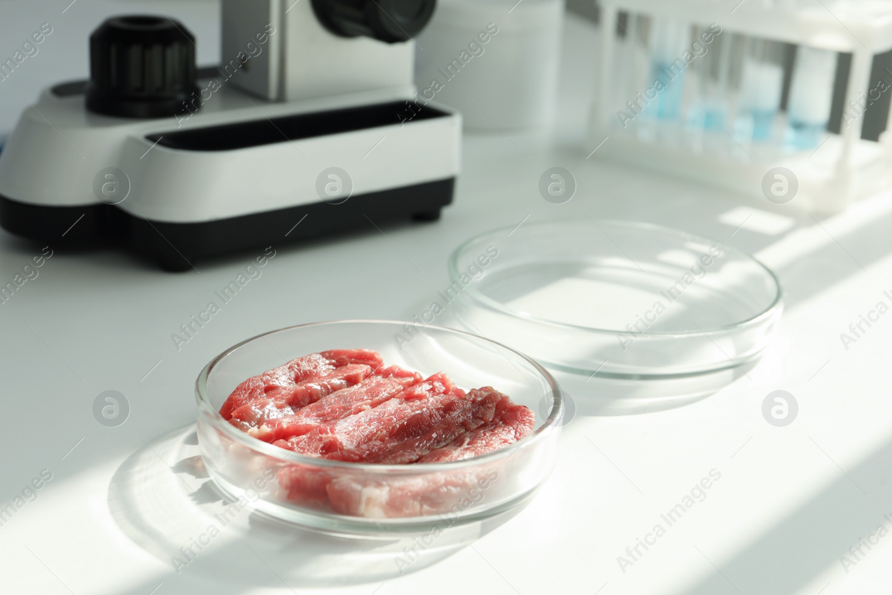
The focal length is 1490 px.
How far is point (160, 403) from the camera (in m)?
0.415
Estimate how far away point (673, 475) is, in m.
0.397
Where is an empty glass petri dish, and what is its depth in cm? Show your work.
Pixel: (617, 307)
Edges: (451, 280), (772, 331)
Span in pixels = √((772 − 451)² + (331 − 280)²) = 325 px
Physical span ≈ 10.6 cm
Distance = focal length × physical span / span in pixels = 1490 × 10.6 / 325 = 48.6 cm
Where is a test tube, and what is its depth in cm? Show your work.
Pixel: (716, 93)
Edges: (708, 150), (725, 32)
Span in pixels = √((725 − 708)² + (150 − 32)²) = 119 px
Physical span ≈ 4.7 cm
Distance = focal length × physical span / span in pixels = 1490 × 4.7 / 119 = 58.8 cm
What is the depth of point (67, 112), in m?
0.485
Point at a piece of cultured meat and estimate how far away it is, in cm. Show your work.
Pixel: (383, 419)
Edges: (296, 451), (462, 391)
Span in pixels = √((462 − 296)² + (451 − 391)²) = 177 px
Physical span ≈ 4.6 cm
Distance = focal length × physical span / span in pixels = 1490 × 4.6 / 177 = 38.7 cm
